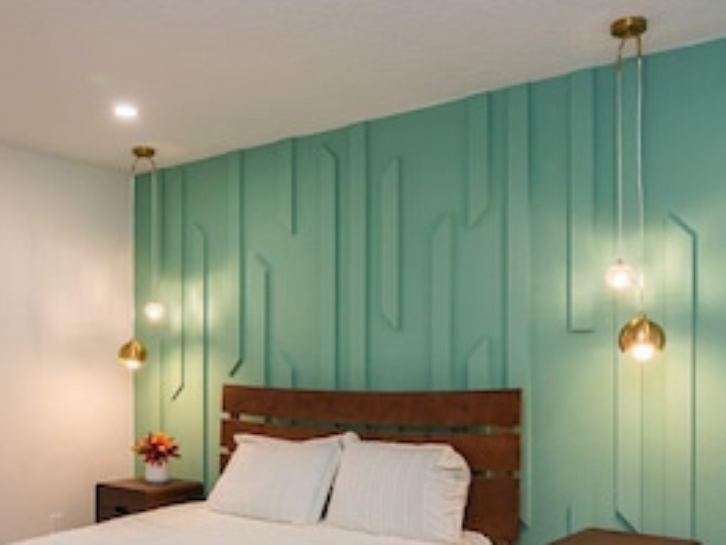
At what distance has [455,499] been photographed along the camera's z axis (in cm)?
354

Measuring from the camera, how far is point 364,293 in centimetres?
434

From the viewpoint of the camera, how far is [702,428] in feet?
10.8

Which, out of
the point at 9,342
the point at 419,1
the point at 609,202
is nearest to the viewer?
the point at 419,1

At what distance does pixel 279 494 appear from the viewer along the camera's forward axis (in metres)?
3.89

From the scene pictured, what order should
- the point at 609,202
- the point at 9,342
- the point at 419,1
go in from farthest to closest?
the point at 9,342
the point at 609,202
the point at 419,1

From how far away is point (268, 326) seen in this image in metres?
4.73

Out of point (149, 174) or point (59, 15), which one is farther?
point (149, 174)

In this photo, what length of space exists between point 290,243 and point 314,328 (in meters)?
0.52

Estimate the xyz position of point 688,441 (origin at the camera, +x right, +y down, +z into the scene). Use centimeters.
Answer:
(133, 70, 330)

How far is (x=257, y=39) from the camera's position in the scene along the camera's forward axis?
338cm

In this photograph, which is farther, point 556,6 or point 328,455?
point 328,455

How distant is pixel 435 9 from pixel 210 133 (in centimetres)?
189

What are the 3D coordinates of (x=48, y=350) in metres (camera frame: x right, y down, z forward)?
(-1.94, 0.49, 4.90)

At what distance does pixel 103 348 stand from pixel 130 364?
0.31 meters

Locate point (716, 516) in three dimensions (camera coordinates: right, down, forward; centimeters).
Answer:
(142, 99, 321)

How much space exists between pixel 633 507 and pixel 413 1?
2.21 m

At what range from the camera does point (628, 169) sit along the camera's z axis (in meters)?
3.60

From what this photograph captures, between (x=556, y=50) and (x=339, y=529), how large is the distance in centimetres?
229

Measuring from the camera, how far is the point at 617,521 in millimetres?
3416

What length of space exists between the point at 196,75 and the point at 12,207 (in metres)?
1.76

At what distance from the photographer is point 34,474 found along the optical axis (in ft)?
15.6

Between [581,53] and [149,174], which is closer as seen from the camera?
[581,53]
